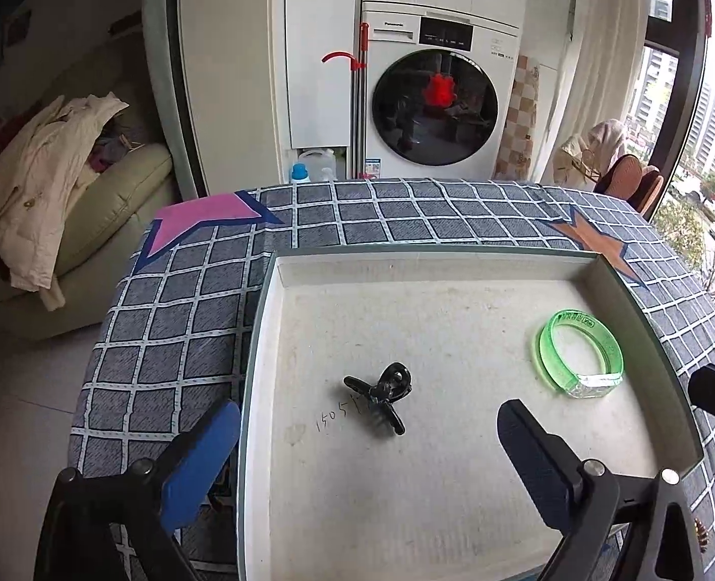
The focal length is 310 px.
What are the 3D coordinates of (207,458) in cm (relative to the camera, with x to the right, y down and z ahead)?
(-4.6, 5.0, 7.7)

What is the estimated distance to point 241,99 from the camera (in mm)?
715

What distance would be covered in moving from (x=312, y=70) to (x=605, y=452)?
1.249 meters

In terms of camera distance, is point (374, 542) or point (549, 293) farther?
point (549, 293)

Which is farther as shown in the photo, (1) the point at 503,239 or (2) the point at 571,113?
(2) the point at 571,113

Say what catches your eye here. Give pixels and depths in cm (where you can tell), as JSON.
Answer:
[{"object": "shallow white tray", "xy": [259, 370], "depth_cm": 16.2}, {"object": "pink star", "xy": [204, 219], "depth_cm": 31.5}, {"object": "washing machine", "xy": [436, 103], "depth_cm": 99.5}, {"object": "coat", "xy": [48, 189]}]

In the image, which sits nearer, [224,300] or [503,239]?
[224,300]

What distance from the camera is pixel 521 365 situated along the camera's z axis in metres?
0.185

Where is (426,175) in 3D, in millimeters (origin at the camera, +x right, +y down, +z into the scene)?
(284, -484, 1223)

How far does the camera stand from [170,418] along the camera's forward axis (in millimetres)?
161

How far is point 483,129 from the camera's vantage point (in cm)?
107.1

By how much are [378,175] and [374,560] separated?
1.270m

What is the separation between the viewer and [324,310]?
0.718 feet

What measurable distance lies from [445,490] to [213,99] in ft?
3.219

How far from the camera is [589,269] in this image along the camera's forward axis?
0.769ft

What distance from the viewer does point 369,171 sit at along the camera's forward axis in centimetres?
120.6

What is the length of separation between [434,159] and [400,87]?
339 mm

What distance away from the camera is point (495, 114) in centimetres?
102.1
